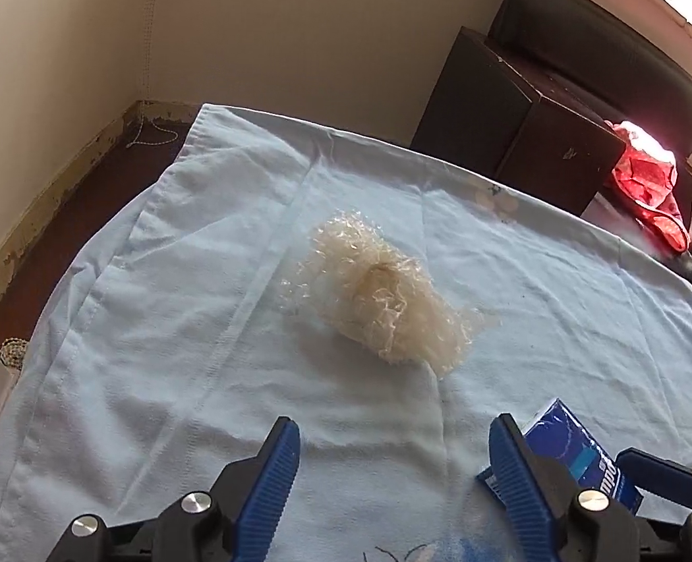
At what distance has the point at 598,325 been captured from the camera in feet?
0.86

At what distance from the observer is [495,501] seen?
6.00 inches

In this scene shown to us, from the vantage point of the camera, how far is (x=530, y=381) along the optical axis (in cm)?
20.9

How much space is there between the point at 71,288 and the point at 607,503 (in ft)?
0.71

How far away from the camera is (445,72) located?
3.478 feet

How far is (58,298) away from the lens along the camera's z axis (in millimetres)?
162

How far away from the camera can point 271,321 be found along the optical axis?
19.6 centimetres

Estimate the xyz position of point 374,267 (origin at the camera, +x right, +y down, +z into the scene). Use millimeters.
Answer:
(13, -6, 188)

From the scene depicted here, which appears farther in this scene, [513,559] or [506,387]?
[506,387]

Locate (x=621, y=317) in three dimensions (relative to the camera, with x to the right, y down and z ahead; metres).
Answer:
(0.225, 0.025, 0.279)

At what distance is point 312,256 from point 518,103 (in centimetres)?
53.3

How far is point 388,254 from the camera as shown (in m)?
0.19

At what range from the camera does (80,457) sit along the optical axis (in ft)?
0.40

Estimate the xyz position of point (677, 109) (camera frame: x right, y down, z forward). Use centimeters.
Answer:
(101.4, -59.1, 88.1)

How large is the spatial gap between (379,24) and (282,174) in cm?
101.6

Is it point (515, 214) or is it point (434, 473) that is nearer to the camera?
point (434, 473)

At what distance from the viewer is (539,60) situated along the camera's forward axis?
2.887 ft

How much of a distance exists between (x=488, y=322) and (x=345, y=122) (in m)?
1.20

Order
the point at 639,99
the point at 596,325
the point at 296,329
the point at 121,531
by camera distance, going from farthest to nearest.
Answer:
the point at 639,99 → the point at 596,325 → the point at 296,329 → the point at 121,531

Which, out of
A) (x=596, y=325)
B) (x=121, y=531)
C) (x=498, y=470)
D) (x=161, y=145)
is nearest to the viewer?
(x=121, y=531)

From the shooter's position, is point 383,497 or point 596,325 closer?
point 383,497

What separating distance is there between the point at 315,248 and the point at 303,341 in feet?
0.15

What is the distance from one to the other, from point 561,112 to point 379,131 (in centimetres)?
86.3
